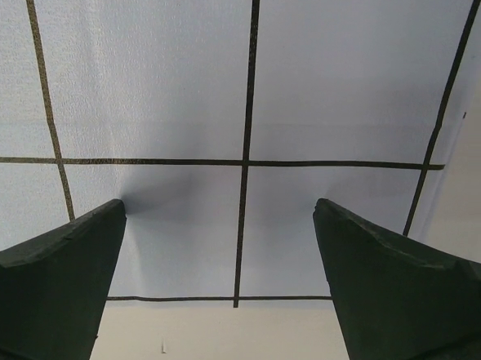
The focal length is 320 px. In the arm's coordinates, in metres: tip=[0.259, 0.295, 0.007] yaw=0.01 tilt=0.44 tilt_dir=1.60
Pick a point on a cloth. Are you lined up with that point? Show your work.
Cloth: pixel (203, 79)
Going straight down, the gripper lands at: (218, 204)
Offset right in the picture ≈ -0.005 m
Offset up in the picture ≈ 0.057 m
Picture right, in the arm's axes = (cos(yaw), sin(yaw)) = (cos(0.01), sin(0.01)) = (1.000, 0.010)
Picture up, in the arm's axes = (-sin(yaw), cos(yaw)) = (-0.010, 1.000)
Move = offset right × picture right + offset up × picture up = -0.005 × (1.000, 0.010) + 0.057 × (-0.010, 1.000) = (-0.006, 0.057) m
Goal = tip + move = (0.259, 0.295) + (-0.006, 0.057) = (0.253, 0.352) m
Distance to move = √((-0.006)² + 0.057²) = 0.057 m
Lined up (within 0.02 m)? 0.057 ≥ 0.02, so no
